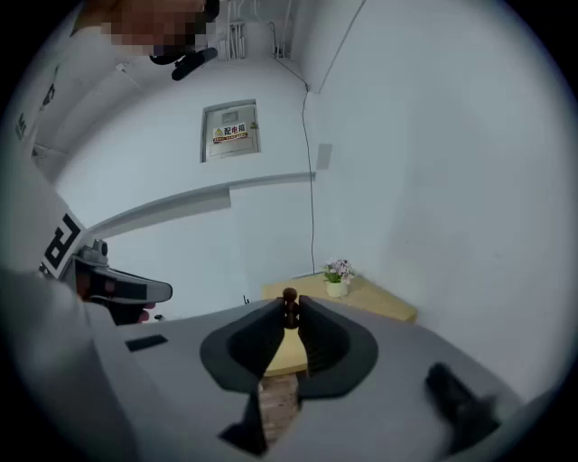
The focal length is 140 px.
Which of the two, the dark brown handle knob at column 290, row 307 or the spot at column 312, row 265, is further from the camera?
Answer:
spot at column 312, row 265
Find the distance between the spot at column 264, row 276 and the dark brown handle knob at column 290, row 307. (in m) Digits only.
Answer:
1.038
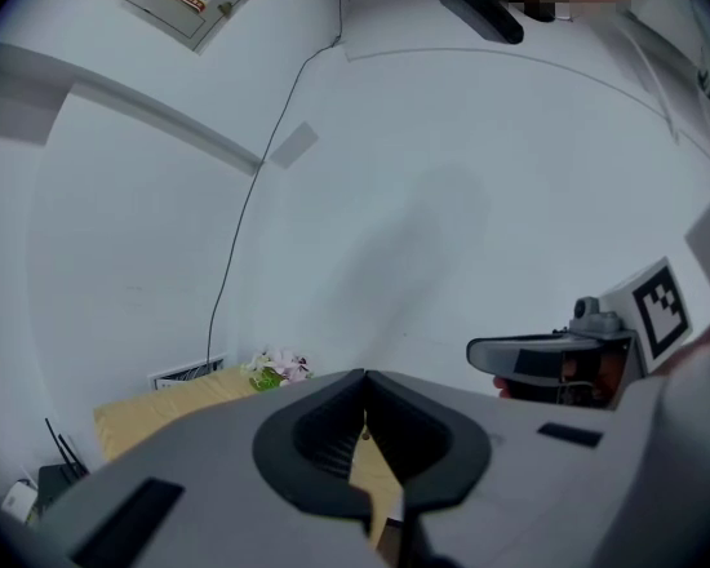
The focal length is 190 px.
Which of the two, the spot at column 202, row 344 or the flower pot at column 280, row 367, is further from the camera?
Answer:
spot at column 202, row 344
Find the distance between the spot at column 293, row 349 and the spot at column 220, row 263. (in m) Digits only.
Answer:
0.432
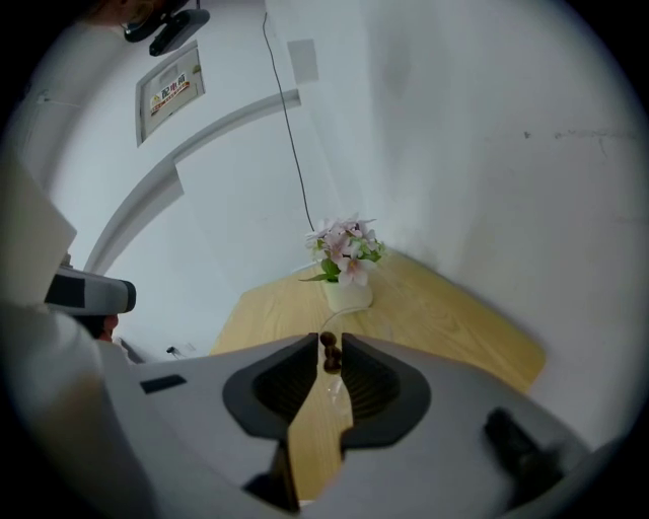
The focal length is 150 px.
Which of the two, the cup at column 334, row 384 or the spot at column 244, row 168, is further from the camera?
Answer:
spot at column 244, row 168
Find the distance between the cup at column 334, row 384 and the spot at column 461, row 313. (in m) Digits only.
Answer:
0.253
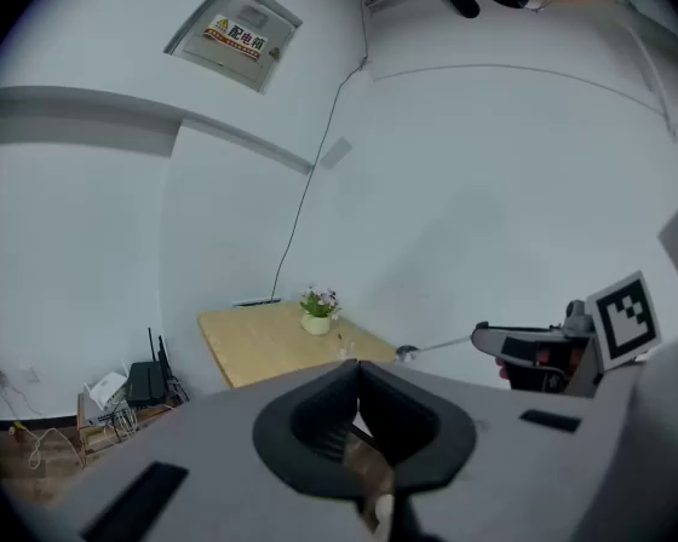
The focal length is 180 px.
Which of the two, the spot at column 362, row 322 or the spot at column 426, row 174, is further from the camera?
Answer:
spot at column 362, row 322
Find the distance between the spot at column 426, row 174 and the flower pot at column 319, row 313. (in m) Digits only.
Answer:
0.767
